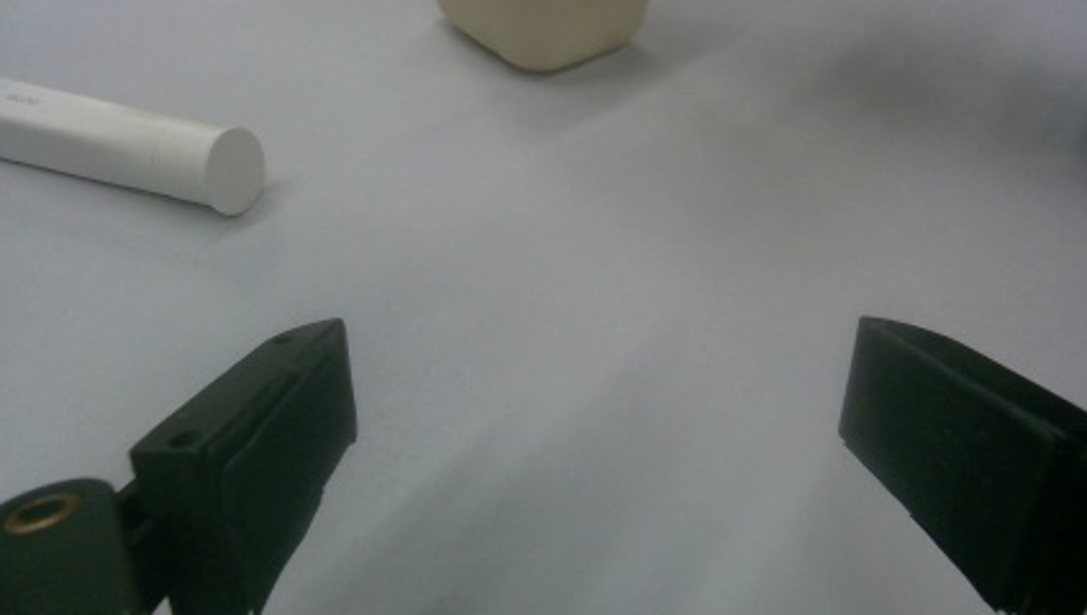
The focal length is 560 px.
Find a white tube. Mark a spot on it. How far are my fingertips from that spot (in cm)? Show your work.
Where the fingertips would meet: at (594, 339), depth ~ 11.2 cm
White tube: at (78, 134), depth ~ 16.2 cm
Ahead = object depth - fingertip depth = 16.2 - 11.2 = 5.0 cm
Right of the fingertips ~ -14.7 cm
Down from the fingertips ~ -5.7 cm
Total distance = sqrt(ahead**2 + right**2 + down**2) = sqrt(5.0**2 + (-14.7)**2 + (-5.7)**2) = 16.5 cm
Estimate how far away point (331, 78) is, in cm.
22.8
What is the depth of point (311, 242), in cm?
17.0
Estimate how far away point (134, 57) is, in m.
0.223
